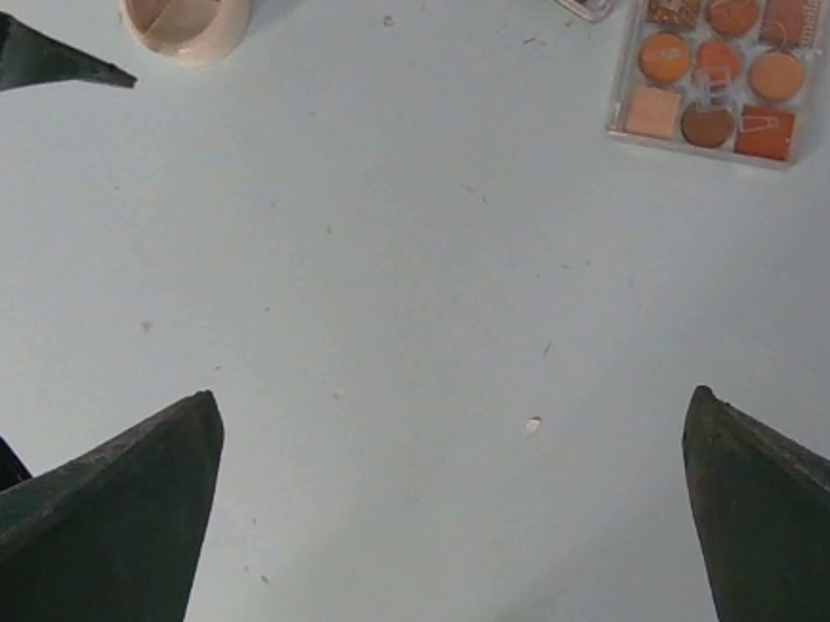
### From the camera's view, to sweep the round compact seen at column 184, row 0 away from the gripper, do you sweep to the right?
No

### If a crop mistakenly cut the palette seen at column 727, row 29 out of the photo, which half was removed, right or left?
Right

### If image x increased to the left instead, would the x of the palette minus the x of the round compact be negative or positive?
Negative

